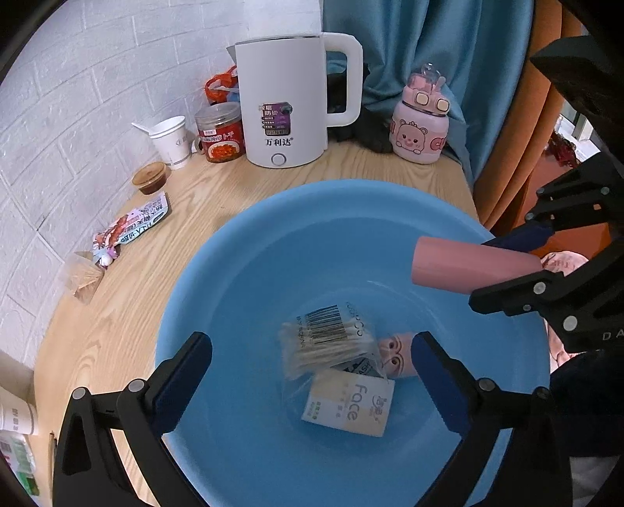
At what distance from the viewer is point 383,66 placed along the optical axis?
0.379m

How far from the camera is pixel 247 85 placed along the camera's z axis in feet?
0.860

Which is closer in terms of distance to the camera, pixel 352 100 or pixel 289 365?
pixel 289 365

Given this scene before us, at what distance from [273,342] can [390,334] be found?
0.340 ft

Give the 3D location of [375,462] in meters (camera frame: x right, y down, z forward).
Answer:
(0.051, 0.155, 0.133)

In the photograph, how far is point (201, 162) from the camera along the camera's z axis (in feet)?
1.284

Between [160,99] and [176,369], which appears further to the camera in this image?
[160,99]

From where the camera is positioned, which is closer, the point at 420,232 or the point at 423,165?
the point at 420,232

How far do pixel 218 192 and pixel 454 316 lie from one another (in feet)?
1.119

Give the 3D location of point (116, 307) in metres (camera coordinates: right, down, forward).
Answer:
(-0.236, 0.055, 0.219)

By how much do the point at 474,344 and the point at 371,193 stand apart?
5.99 inches

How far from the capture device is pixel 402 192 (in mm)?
171

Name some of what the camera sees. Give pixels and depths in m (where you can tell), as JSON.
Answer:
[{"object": "white kettle", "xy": [288, 105], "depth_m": 0.281}, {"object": "toothpick bag", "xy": [84, 277]}, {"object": "pink cylinder", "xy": [468, 268], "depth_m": 0.099}, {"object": "snack packet", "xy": [132, 226], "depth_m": 0.288}, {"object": "blue basin", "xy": [272, 233], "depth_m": 0.168}, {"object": "paper cup", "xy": [171, 140], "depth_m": 0.334}]

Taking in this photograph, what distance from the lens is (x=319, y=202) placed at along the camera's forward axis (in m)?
0.173

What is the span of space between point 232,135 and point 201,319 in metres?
0.339

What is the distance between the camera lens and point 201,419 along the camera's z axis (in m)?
0.110

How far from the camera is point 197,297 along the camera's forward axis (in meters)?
0.135

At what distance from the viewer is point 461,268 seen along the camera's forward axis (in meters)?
0.101
